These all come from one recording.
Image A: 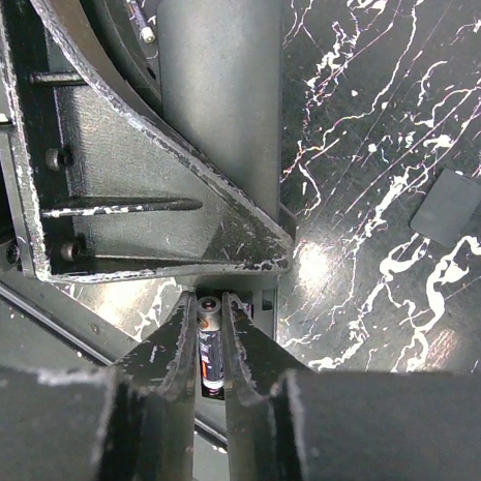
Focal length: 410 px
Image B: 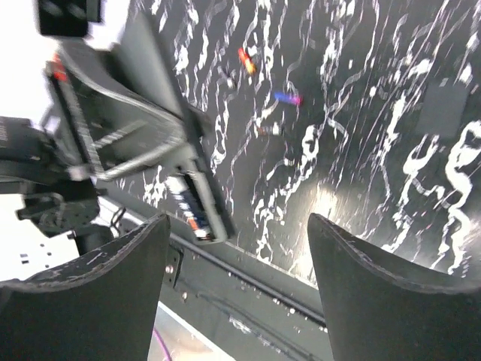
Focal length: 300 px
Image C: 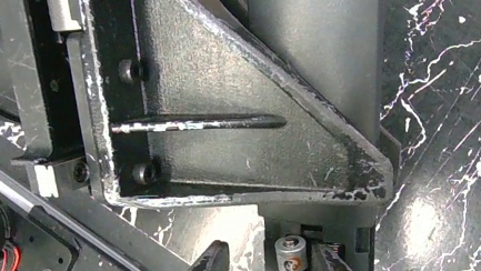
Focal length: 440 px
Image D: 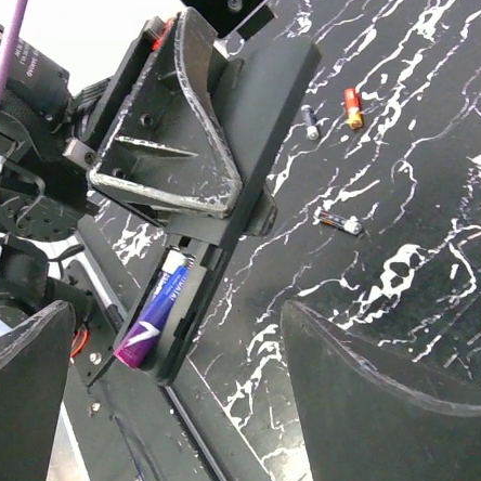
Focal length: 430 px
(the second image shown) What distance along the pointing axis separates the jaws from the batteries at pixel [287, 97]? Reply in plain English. Roughly 28.3 centimeters ahead of the tips.
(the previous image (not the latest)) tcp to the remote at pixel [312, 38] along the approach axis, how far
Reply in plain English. 2.7 centimeters more.
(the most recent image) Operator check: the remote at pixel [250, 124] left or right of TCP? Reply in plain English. Right!
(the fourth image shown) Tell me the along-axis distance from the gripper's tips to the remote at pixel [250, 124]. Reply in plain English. 6.9 centimeters ahead.
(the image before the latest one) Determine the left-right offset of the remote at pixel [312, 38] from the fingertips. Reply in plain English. Around 1.2 centimeters to the right.
